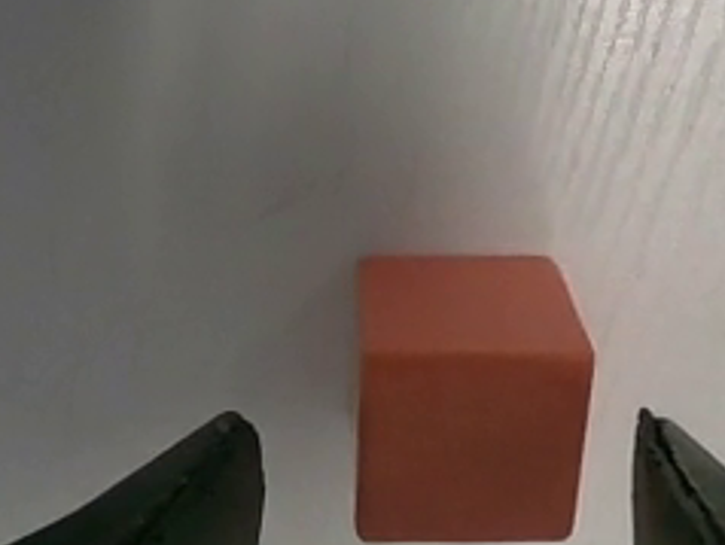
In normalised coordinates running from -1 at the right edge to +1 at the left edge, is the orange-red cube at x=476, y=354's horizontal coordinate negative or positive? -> Negative
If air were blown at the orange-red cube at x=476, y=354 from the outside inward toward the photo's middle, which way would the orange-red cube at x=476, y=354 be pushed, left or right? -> Left
